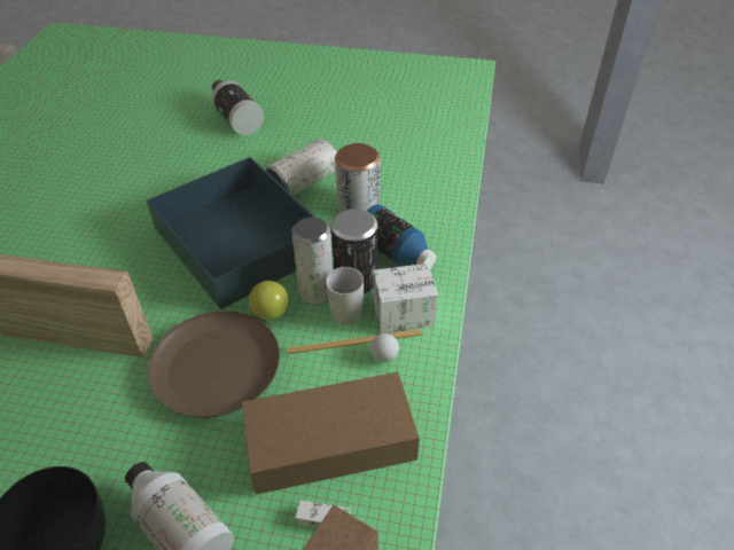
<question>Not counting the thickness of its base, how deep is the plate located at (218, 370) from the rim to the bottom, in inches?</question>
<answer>About 0.6 inches.</answer>
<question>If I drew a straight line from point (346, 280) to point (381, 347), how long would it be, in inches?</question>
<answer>About 4.9 inches.</answer>
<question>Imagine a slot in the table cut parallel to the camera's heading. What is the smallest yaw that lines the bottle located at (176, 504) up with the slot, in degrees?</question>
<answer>About 45°.</answer>
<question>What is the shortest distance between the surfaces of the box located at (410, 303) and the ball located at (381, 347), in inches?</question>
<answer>About 0.8 inches.</answer>
